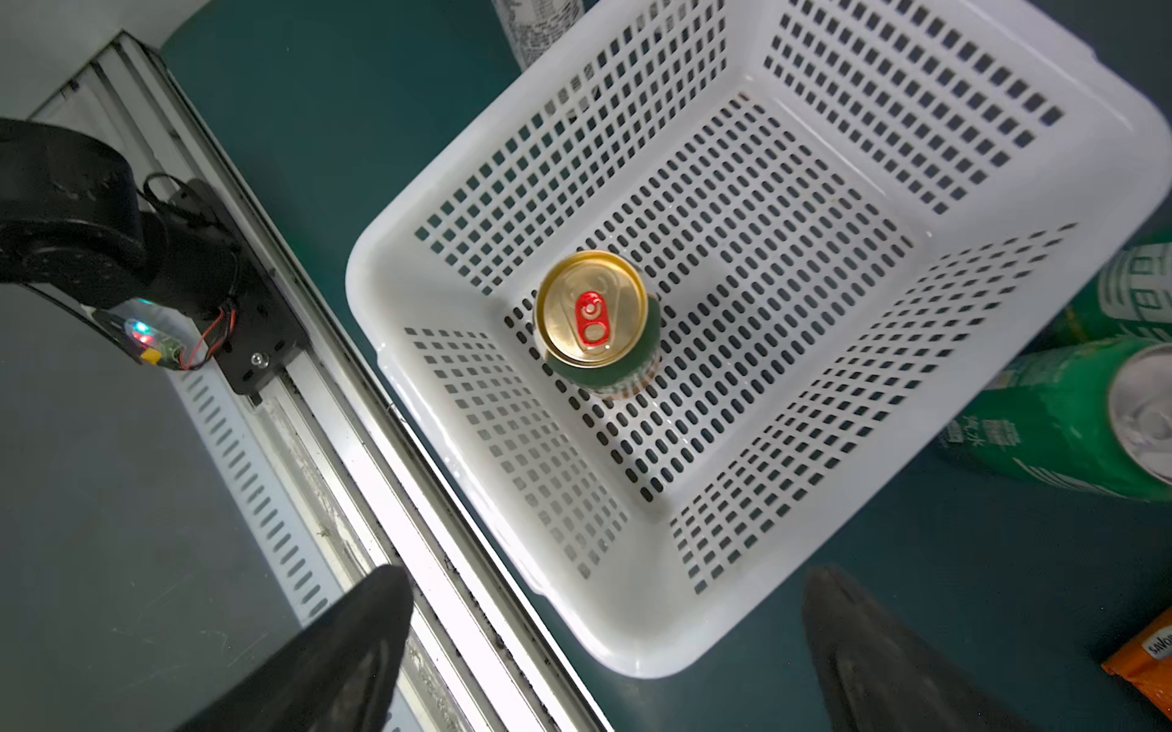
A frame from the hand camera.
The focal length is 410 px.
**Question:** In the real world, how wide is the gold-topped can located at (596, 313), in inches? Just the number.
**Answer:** 2.4

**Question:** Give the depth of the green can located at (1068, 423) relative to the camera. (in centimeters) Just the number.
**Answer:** 18.0

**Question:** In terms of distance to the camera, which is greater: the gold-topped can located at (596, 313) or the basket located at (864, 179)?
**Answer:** basket

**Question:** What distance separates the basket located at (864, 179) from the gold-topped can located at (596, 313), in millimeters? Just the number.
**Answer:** 254

